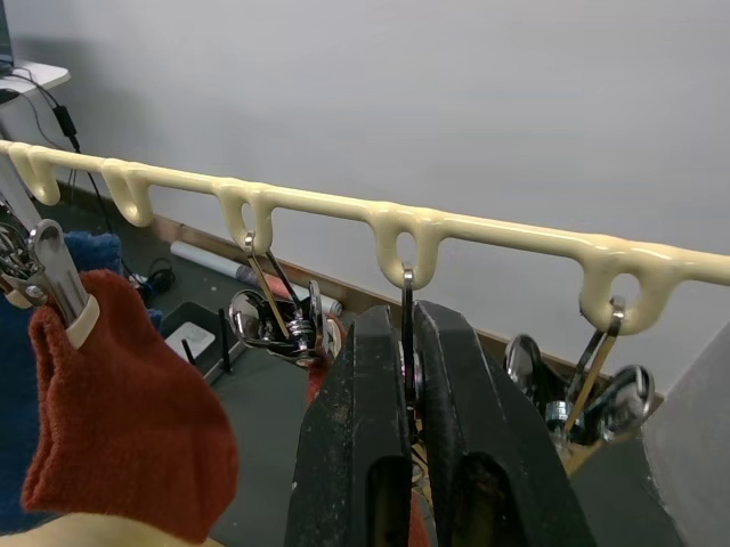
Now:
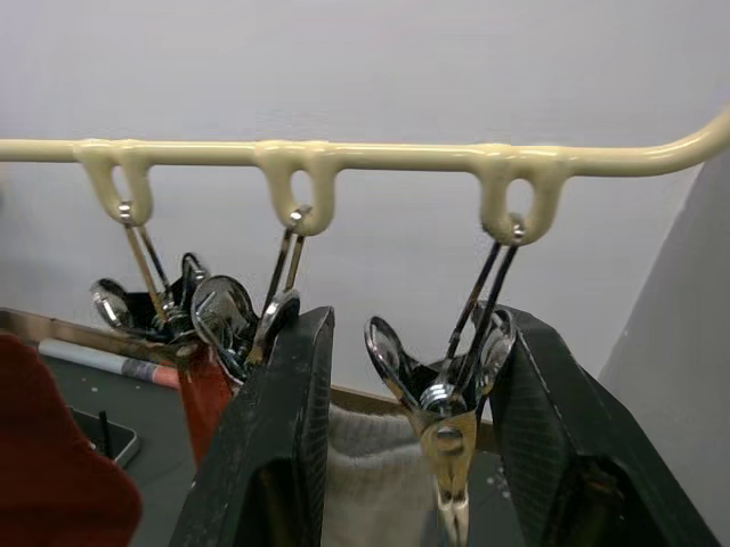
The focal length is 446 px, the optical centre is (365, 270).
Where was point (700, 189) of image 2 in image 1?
out of view
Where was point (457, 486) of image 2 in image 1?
moved
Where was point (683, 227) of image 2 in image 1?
out of view
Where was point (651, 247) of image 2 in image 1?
out of view
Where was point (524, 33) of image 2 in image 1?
out of view
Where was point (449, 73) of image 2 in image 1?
out of view
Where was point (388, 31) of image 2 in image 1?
out of view
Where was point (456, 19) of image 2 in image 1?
out of view
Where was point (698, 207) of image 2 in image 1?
out of view
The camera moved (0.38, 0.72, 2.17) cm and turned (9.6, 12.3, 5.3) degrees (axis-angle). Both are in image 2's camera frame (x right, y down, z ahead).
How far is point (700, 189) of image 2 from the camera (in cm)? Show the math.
In image 1: out of view, so can't triangulate
Depth by eye: about 64.7 cm
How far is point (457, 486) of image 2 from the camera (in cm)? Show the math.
In image 1: it moved, so can't triangulate
Depth by eye: about 9.8 cm
